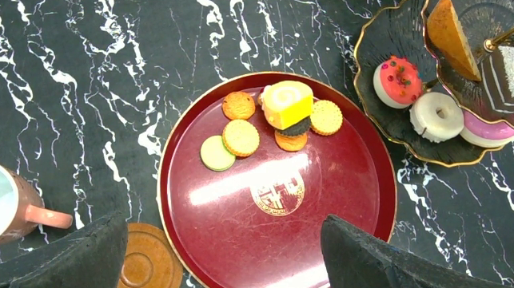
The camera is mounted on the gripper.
What's the range from the camera to the round yellow biscuit at (x=240, y=132)? Answer in centimeters.
43.5

Does a 2 cm opening suffice to grasp the round yellow biscuit at (x=240, y=132) across its width?
nope

